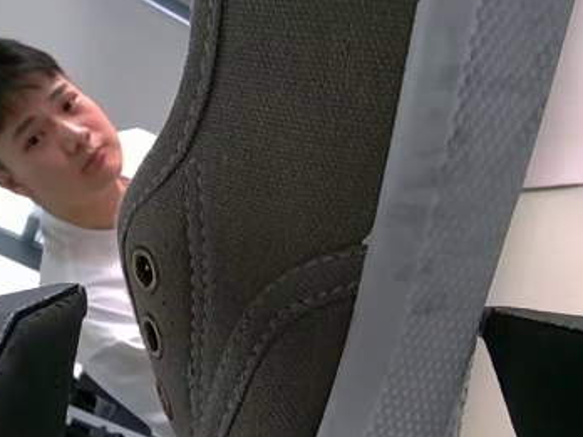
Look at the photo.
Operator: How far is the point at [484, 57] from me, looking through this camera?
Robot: ~8.6 centimetres
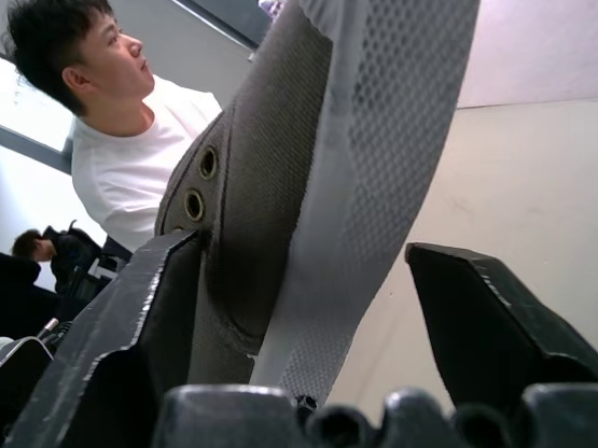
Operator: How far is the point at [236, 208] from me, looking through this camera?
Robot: ~9.6 centimetres
